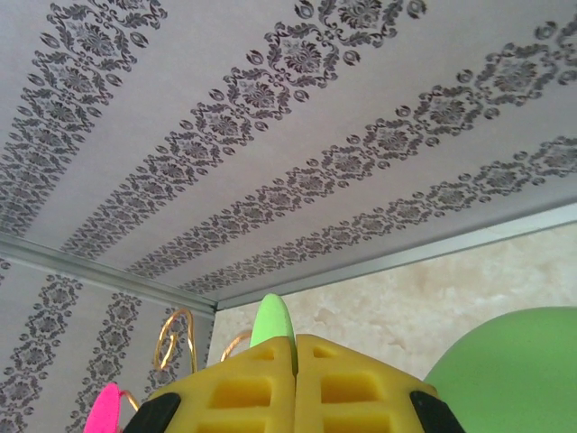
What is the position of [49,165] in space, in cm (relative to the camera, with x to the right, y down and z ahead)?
(-32.1, -7.3, 47.1)

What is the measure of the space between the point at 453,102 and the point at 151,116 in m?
0.302

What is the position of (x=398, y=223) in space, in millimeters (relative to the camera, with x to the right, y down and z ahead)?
(159, 4, 513)

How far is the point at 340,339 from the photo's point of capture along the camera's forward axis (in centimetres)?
57.4

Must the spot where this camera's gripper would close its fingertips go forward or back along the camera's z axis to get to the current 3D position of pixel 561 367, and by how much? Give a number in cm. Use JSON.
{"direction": "forward", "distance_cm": 2.1}

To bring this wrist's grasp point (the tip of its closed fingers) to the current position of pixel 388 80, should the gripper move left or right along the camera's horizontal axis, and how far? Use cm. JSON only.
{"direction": "right", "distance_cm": 8.6}

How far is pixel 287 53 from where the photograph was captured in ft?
0.973

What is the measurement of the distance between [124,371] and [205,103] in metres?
0.673

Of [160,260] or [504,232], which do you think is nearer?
[504,232]

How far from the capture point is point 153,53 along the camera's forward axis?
30.9 centimetres

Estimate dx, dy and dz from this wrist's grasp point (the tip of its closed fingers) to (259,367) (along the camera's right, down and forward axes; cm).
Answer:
(-0.7, -0.5, -2.1)

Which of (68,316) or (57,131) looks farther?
(68,316)

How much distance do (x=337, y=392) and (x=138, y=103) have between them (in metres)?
0.367

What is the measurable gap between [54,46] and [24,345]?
60.6 centimetres

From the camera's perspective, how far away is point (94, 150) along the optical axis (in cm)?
43.6

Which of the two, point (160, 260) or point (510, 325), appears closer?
point (510, 325)

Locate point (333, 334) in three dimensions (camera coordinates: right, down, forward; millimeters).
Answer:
(74, 189, 589)

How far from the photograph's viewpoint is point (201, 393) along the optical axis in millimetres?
63

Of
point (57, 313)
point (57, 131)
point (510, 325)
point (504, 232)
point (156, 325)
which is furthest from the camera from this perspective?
point (156, 325)

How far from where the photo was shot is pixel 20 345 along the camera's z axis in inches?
26.10

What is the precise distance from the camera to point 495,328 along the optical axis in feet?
0.448

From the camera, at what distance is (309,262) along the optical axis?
663 mm

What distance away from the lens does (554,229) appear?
0.408m

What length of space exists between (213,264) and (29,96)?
1.432 ft

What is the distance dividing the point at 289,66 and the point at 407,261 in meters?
0.363

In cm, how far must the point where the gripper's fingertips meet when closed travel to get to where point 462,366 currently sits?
7.4

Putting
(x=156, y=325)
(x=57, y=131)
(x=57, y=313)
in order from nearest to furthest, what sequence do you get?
(x=57, y=131) < (x=57, y=313) < (x=156, y=325)
